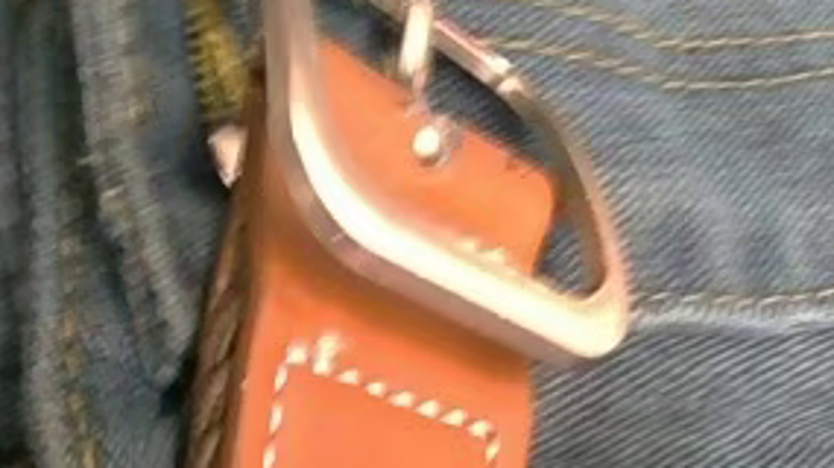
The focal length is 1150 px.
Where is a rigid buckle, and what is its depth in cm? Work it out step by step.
Pixel: (434, 267)
Opposite edges: (265, 34), (628, 324)
Size in the image = sqrt((628 - 265)^2 + (324 - 34)^2) = 465 px
True size ≈ 4.0 cm
Depth = focal length * true size / size in the image = 1150 * 4.0 / 465 = 9.9 cm
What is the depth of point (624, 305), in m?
0.104
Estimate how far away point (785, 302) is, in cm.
13.3
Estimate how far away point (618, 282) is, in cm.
10.6
